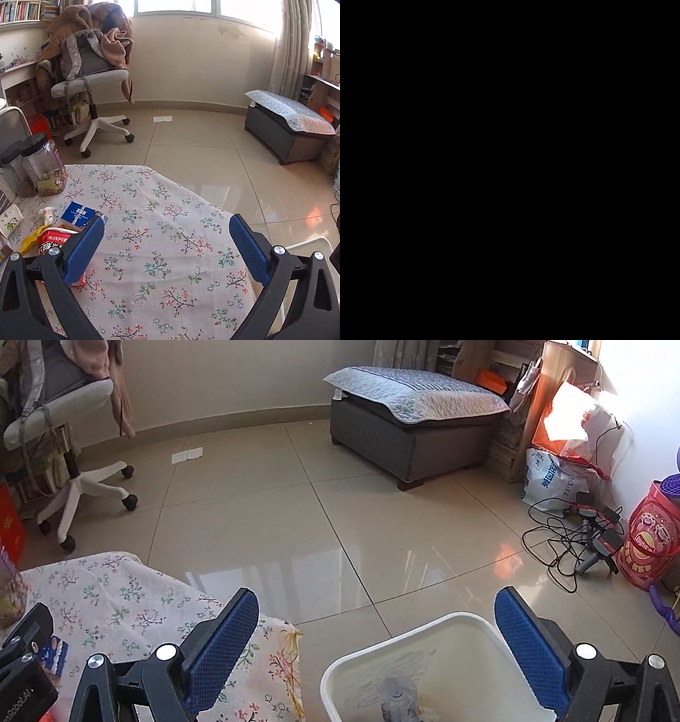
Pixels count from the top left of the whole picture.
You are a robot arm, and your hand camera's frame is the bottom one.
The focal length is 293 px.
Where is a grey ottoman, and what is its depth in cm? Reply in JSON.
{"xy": [394, 446], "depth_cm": 104.2}
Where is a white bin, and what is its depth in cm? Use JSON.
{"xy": [454, 627], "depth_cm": 34.3}
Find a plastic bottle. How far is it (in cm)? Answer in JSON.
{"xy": [400, 707], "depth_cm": 37.8}
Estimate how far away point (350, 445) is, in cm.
127.1
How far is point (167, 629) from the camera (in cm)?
26.5
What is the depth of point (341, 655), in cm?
54.1
